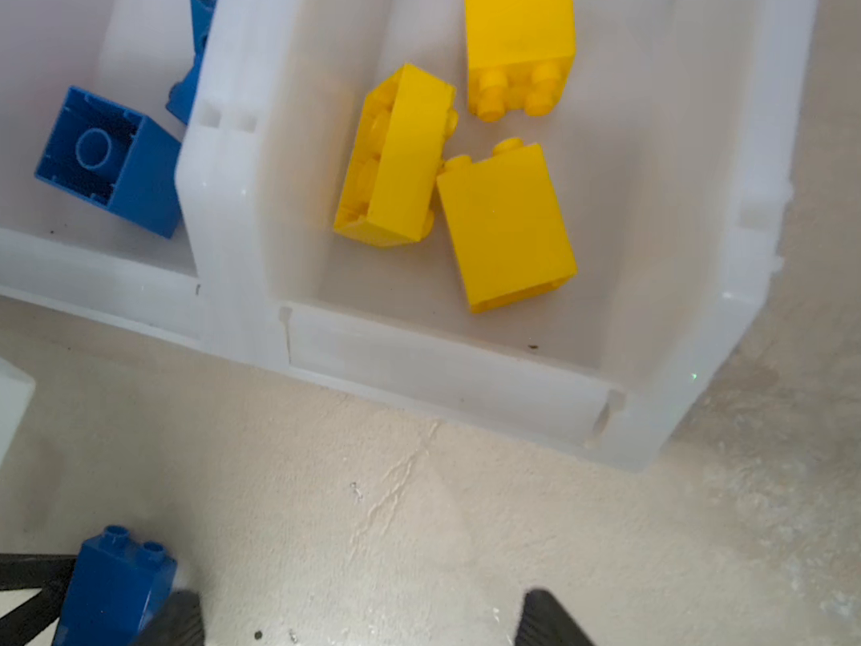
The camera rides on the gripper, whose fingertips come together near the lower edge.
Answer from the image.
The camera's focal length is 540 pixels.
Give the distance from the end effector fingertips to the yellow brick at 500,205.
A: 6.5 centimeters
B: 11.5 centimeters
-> B
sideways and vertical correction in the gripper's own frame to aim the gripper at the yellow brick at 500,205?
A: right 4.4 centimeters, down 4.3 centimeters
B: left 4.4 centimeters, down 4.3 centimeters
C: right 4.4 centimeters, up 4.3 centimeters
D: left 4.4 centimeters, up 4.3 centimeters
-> C
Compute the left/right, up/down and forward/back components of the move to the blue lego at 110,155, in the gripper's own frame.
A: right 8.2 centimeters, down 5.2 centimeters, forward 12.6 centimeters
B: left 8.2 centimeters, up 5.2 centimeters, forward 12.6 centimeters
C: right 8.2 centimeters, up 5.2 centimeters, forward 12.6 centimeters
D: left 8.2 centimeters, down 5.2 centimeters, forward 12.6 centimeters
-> B
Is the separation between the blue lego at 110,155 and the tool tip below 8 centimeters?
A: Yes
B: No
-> B
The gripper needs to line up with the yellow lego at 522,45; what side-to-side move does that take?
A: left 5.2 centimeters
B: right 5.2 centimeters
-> B
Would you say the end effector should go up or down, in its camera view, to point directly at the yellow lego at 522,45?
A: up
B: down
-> A
